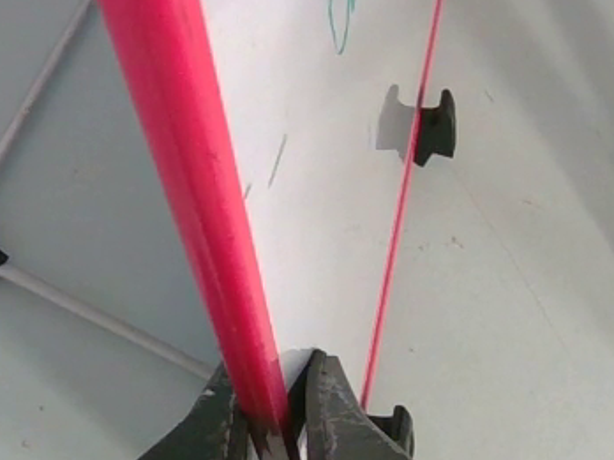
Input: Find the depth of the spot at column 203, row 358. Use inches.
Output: 10.1 in
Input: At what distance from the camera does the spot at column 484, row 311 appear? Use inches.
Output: 14.0 in
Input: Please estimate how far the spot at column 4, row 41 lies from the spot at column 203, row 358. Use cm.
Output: 12.5 cm
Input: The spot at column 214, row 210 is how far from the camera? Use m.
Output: 0.078 m
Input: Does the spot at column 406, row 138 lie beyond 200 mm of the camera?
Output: Yes
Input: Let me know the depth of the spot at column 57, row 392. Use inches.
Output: 8.7 in
